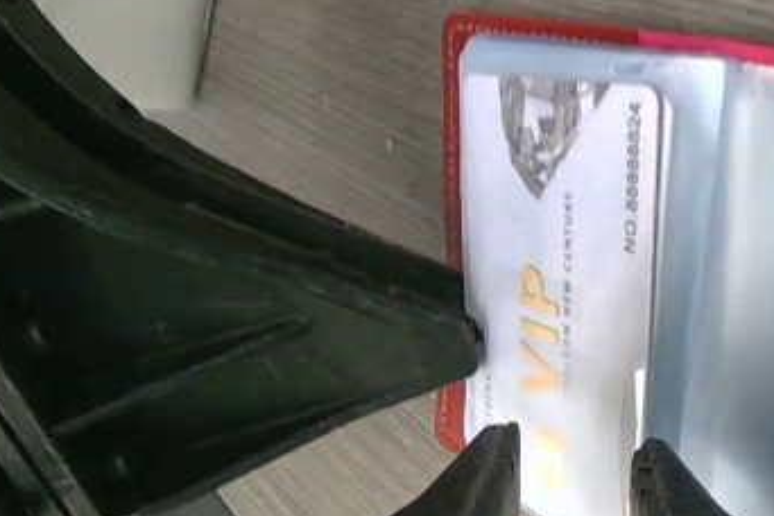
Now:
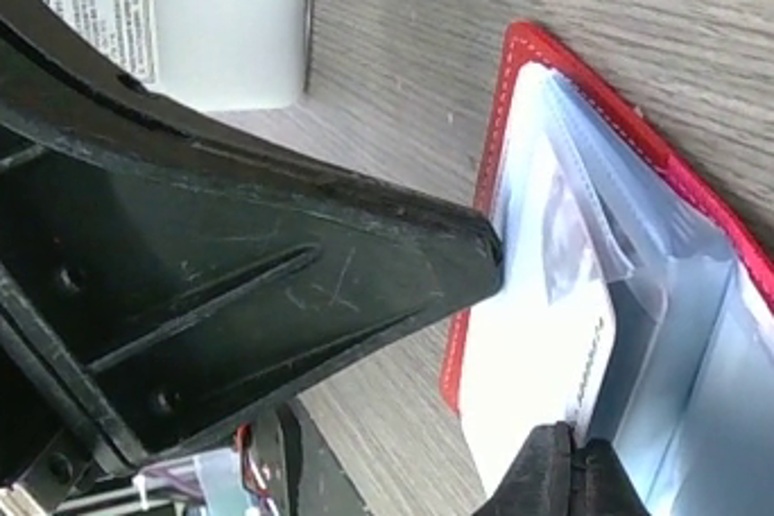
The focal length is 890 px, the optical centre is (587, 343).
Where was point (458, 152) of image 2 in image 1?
[396, 178]
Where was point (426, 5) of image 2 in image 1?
[368, 32]
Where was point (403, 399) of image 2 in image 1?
hidden
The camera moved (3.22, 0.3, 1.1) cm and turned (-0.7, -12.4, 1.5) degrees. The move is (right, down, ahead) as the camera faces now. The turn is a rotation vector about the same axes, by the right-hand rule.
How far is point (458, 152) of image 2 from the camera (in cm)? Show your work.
Same point in image 1: (396, 178)
Lens distortion: small
With the camera's turn undone = (396, 178) rotated by (0.7, 12.4, -1.5) degrees = (587, 173)
Shift in x = 587 - 458 = 129 px
Pixels from centre = 587 - 587 = 0 px
Depth = (focal length × move right - pixels from centre × move ahead) / shift = (890 × 3.22 - 0 × 1.1) / 129 = (2865.8 - 0) / 129 = 2865.8 / 129 = 22.2 cm
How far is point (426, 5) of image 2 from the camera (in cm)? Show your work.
Same point in image 1: (368, 32)
Lens distortion: small
With the camera's turn undone = (368, 32) rotated by (0.7, 12.4, -1.5) degrees = (556, 32)
Shift in x = 556 - 426 = 130 px
Pixels from centre = 556 - 587 = -31 px
Depth = (focal length × move right - pixels from centre × move ahead) / shift = (890 × 3.22 - (-31) × 1.1) / 130 = (2865.8 - (-34.1)) / 130 = 2899.9 / 130 = 22.3 cm
